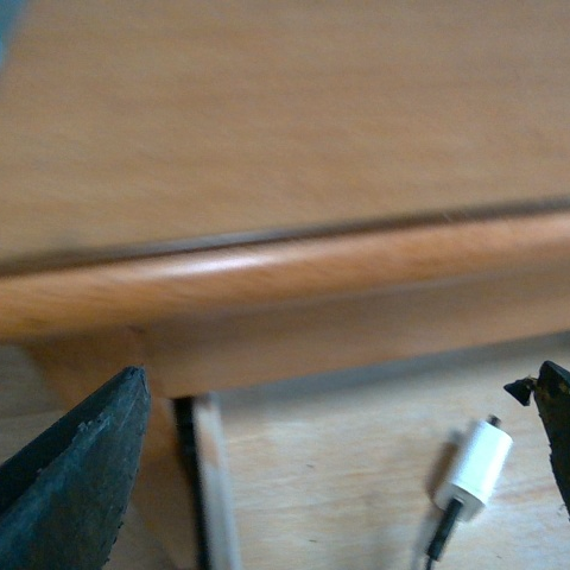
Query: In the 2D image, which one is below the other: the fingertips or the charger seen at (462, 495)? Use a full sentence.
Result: The charger seen at (462, 495) appears below the fingertips in the 2D image.
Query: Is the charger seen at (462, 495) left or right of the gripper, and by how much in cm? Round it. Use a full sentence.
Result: The TCP must translate sideways to align with the charger seen at (462, 495), by 9 cm to the right.
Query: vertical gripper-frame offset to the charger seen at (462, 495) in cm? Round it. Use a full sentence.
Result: The end-effector-frame vertical offset from the gripper line to the charger seen at (462, 495) comes out to 16 cm down.
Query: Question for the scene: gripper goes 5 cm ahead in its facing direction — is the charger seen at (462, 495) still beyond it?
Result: yes
